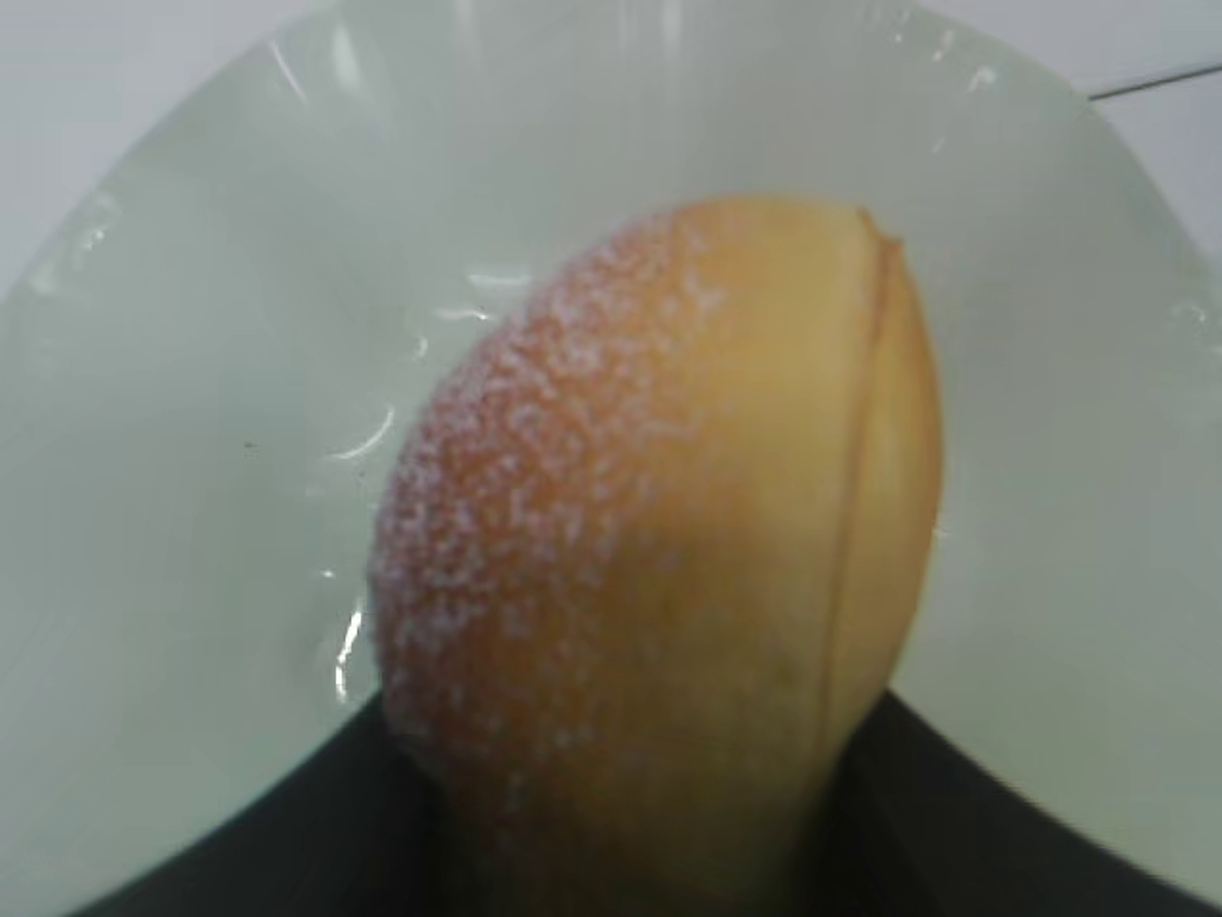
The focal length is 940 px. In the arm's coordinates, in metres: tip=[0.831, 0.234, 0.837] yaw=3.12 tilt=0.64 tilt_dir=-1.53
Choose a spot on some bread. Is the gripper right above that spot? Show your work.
Bread: pixel (671, 554)
Going straight down, the gripper lands at: (630, 675)
Gap right in the picture ≈ 0.005 m
Gap up in the picture ≈ 0.010 m
Picture right, in the arm's axes = (cos(yaw), sin(yaw)) = (cos(3.12), sin(3.12)) = (-1.000, 0.022)
Picture up, in the arm's axes = (-sin(yaw), cos(yaw)) = (-0.022, -1.000)
Move = gap right × picture right + gap up × picture up = 0.005 × (-1.000, 0.022) + 0.010 × (-0.022, -1.000) = (-0.005, -0.010) m
Target = tip + move = (0.831, 0.234) + (-0.005, -0.010) = (0.826, 0.224) m
Distance to move = √((-0.005)² + (-0.010)²) = 0.011 m
Lined up (within 0.02 m)? 0.011 < 0.02, so yes
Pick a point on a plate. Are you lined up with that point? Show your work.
Plate: pixel (172, 438)
Going straight down, the gripper lands at: (630, 675)
Gap right in the picture ≈ -0.084 m
Gap up in the picture ≈ 0.041 m
Picture right, in the arm's axes = (cos(yaw), sin(yaw)) = (cos(3.12), sin(3.12)) = (-1.000, 0.022)
Picture up, in the arm's axes = (-sin(yaw), cos(yaw)) = (-0.022, -1.000)
Move = gap right × picture right + gap up × picture up = -0.084 × (-1.000, 0.022) + 0.041 × (-0.022, -1.000) = (0.083, -0.043) m
Target = tip + move = (0.831, 0.234) + (0.083, -0.043) = (0.914, 0.191) m
Distance to move = √(0.083² + (-0.043)²) = 0.093 m
Lined up (within 0.02 m)? 0.093 ≥ 0.02, so no
